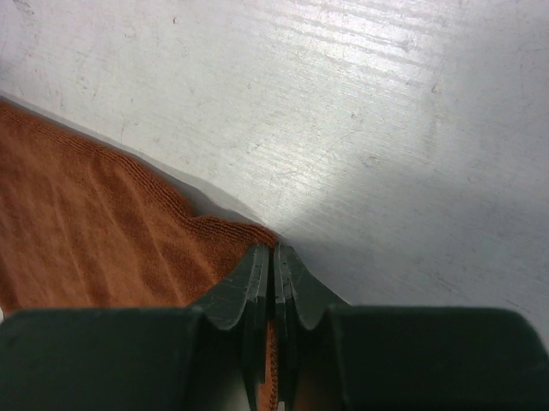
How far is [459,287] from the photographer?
0.122m

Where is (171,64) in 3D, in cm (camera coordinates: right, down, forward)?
(-4.4, -6.1, 14.7)

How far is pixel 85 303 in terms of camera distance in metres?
0.236

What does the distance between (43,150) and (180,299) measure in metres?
0.126

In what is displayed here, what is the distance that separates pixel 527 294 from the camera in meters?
0.112

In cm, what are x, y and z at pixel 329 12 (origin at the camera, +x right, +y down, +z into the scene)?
(1.9, -6.4, 11.2)

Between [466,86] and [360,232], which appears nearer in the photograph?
[466,86]

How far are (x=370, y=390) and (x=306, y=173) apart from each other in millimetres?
111

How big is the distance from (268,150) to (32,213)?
0.668 feet

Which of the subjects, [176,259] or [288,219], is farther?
[176,259]

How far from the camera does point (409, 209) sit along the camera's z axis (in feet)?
0.397

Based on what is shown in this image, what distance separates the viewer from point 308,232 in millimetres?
144

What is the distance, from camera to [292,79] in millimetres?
125

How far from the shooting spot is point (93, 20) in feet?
0.522

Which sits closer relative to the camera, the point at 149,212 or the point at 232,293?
the point at 232,293

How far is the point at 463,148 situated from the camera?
107 mm

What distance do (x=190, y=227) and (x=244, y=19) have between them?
0.308 feet

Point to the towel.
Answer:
(94, 223)
